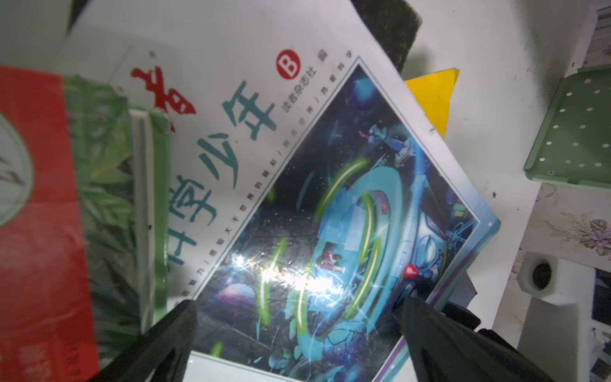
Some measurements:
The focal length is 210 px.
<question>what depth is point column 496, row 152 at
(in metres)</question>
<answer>0.314</answer>
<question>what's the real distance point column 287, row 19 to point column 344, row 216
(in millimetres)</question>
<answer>94</answer>
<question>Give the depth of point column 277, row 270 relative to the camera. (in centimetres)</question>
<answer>11.9</answer>
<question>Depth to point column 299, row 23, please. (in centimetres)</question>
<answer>9.1</answer>
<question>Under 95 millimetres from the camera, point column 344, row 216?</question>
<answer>no</answer>
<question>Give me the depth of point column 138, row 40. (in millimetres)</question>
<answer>77</answer>
